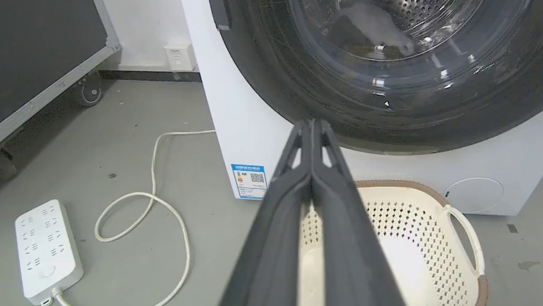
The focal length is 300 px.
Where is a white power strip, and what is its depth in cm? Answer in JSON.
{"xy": [49, 261], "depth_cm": 56.1}
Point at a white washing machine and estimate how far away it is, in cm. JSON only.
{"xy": [413, 19], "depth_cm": 43.3}
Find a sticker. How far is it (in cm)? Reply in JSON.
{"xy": [248, 173], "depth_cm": 61.0}
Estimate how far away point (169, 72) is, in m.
1.164
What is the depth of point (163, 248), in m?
0.609
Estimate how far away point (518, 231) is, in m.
0.613
